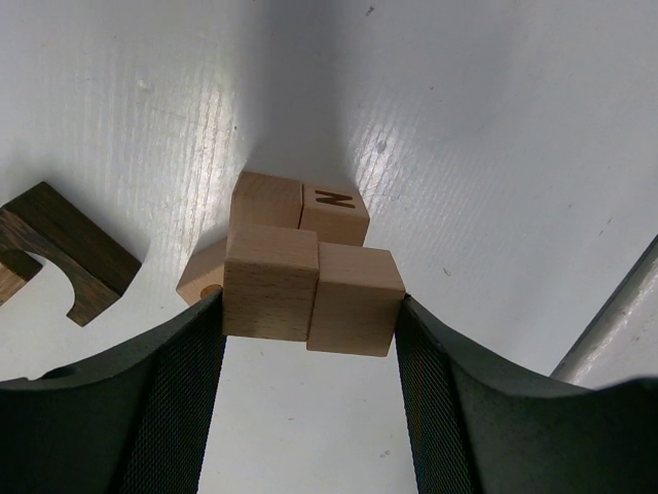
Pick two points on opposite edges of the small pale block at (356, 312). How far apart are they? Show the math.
Physical span ≈ 3.9 cm
Endpoints: (351, 353), (364, 248)
Span in the image = sqrt((364 - 351)^2 + (353 - 248)^2) = 106 px
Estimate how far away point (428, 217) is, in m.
0.21
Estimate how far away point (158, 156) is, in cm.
18.4
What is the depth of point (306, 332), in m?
0.14
